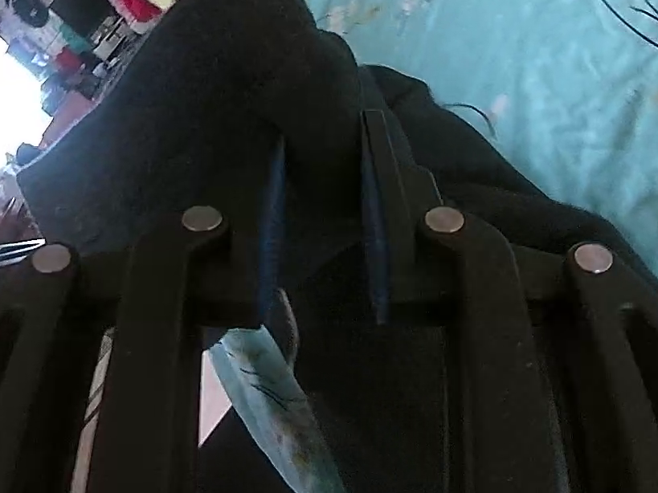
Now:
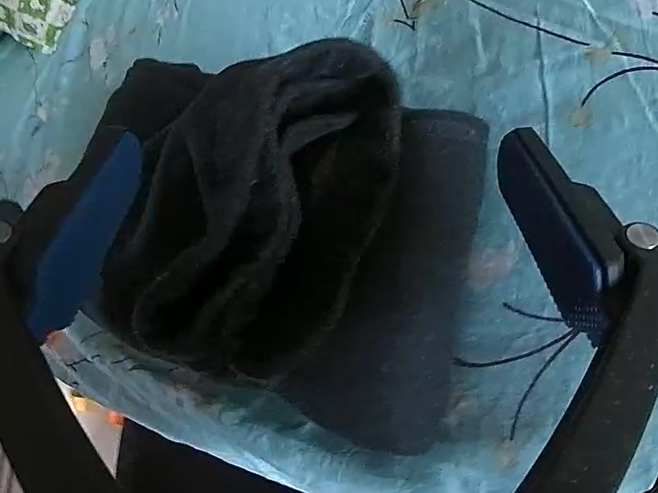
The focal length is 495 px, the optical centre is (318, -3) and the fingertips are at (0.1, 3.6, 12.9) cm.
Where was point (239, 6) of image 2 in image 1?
[496, 17]
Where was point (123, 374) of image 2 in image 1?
[246, 385]
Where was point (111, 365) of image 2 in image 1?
[238, 369]
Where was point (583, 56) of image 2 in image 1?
out of view
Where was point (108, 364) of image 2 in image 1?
[236, 365]
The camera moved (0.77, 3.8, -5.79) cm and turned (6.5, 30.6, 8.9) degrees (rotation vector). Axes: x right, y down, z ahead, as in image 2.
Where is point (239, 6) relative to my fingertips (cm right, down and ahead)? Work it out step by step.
In image 1: (496, 17)
Lens distortion: small
Corrected for the turn = (496, 17) rotated by (-6.5, -30.6, -8.9) degrees = (230, 66)
Shift in y = 66 - 6 = 60 px
Pixels from centre = 66 - (-3) = 69 px
Depth = (focal length * move down - pixels from centre * move ahead) / shift = (495 * 3.8 - 69 * (-5.79)) / 60 = (1881 - (-399.51)) / 60 = 2280.51 / 60 = 38.0 cm
Right of the camera = (x - centre x) * depth / focal length = (239 - 318) * 38.0 / 495 = -6.1 cm
Down from the camera = (y - centre y) * depth / focal length = (6 - (-3)) * 38.0 / 495 = 0.7 cm
Offset = (right, down, depth) - fingertips = (-6.1, 0.7, 38.0) - (0.1, 3.6, 12.9) = (-6.2, -2.9, 25.1) cm
Between the fingers? no
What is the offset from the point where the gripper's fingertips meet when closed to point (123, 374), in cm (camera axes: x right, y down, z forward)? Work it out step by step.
In image 1: (246, 385)
Lens distortion: noticeable, but triangulation still works here
Corrected for the turn = (246, 385) rotated by (-6.5, -30.6, -8.9) degrees = (-10, 633)
Shift in y = 633 - 374 = 259 px
Pixels from centre = 633 - (-3) = 636 px
Depth = (focal length * move down - pixels from centre * move ahead) / shift = (495 * 3.8 - 636 * (-5.79)) / 259 = (1881 - (-3682.44)) / 259 = 5563.44 / 259 = 21.5 cm
Right of the camera ≈ -11.8 cm
Down from the camera ≈ 22.7 cm
Offset = (right, down, depth) - fingertips = (-11.8, 22.7, 21.5) - (0.1, 3.6, 12.9) = (-11.9, 19.1, 8.6) cm
Between the fingers? no
